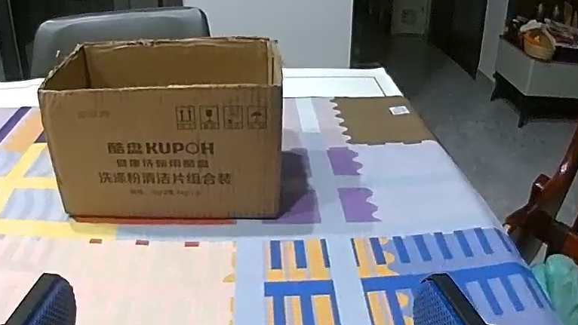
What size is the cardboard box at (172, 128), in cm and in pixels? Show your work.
True size ≈ 22.8 cm
Endpoints: (44, 128), (281, 128)
Size in pixels = 281 - 44 = 237 px
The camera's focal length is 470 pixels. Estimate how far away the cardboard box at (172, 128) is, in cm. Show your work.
Distance = focal length × true size / size in pixels = 470 × 22.8 / 237 = 45.2 cm
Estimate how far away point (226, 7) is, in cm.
156.5
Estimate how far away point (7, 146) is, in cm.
63.6
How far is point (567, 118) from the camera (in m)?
2.24
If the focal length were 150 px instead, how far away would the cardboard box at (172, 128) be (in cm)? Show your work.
Distance = focal length × true size / size in pixels = 150 × 22.8 / 237 = 14.4 cm
